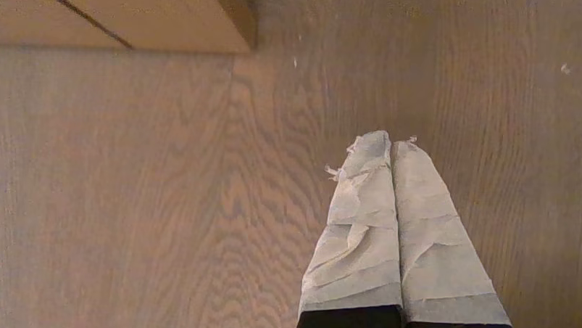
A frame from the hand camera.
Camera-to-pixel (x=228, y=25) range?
51.2 centimeters
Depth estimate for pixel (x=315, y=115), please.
60.3 centimeters
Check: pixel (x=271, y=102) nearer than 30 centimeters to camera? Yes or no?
no
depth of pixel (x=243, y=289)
59.5 centimeters
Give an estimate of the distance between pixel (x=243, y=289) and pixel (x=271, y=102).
23.8 centimeters
